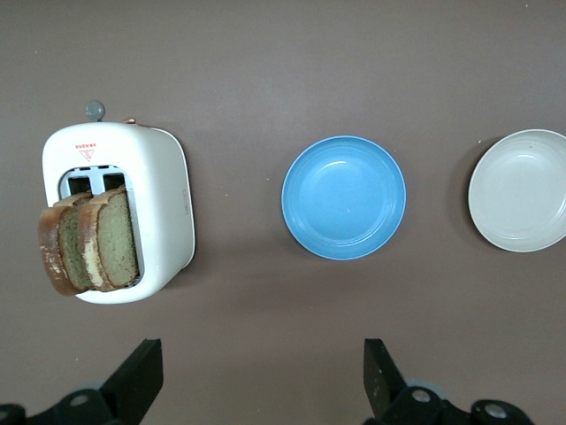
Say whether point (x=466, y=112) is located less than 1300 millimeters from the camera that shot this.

Yep

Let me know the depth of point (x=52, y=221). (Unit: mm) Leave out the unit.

345

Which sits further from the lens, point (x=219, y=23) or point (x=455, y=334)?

point (x=455, y=334)

